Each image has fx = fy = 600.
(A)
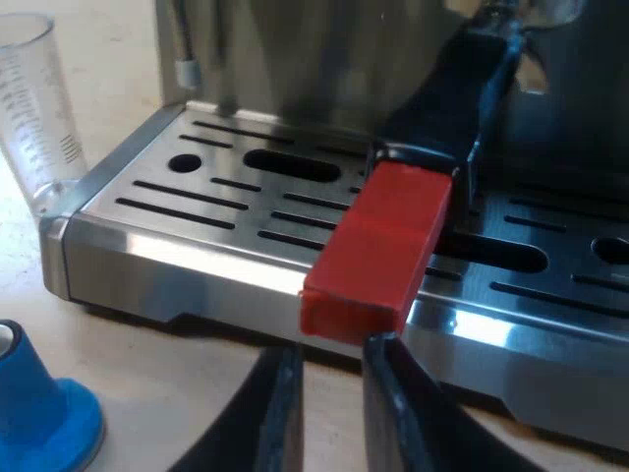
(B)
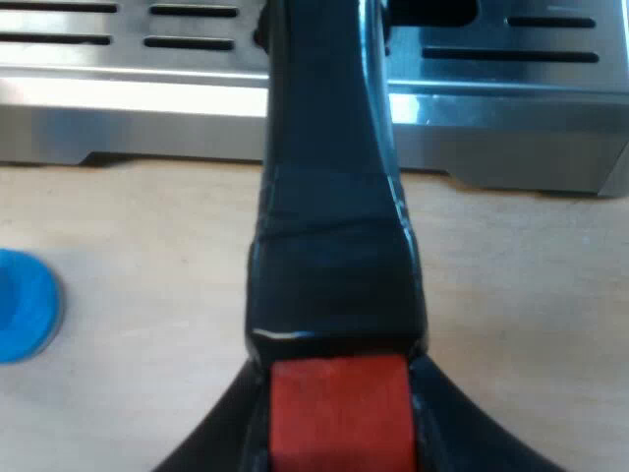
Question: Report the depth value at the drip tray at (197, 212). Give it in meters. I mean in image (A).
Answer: approximately 0.300 m

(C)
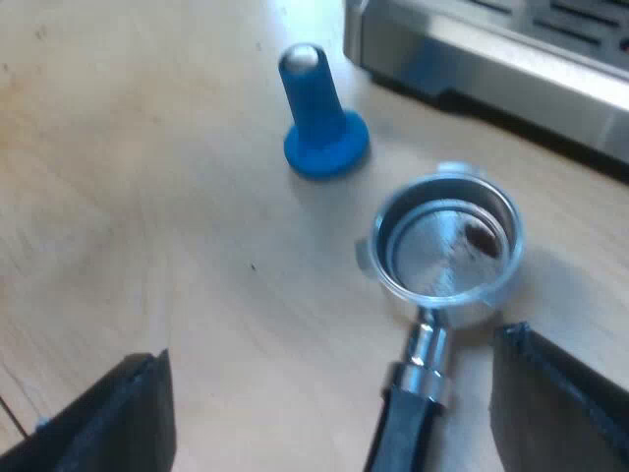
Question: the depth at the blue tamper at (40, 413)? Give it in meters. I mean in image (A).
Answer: approximately 0.244 m

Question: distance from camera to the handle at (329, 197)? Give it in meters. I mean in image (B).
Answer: approximately 0.093 m

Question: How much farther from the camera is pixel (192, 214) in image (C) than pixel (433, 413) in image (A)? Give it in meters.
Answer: 0.271 m

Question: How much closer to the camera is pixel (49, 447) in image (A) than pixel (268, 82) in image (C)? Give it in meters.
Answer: 0.158 m

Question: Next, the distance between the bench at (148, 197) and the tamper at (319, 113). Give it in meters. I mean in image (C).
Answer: approximately 0.127 m

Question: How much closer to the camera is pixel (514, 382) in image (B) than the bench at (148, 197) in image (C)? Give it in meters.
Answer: 0.121 m

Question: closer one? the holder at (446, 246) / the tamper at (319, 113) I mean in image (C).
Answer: the holder

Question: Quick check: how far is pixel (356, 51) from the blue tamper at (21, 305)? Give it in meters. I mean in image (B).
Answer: approximately 0.203 m

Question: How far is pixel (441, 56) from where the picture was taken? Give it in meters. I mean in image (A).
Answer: approximately 0.191 m

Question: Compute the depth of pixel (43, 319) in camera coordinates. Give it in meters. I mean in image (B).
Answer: approximately 0.252 m

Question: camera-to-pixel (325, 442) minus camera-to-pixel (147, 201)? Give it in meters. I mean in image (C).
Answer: approximately -0.106 m

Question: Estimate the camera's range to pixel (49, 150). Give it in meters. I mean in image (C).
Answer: approximately 0.419 m

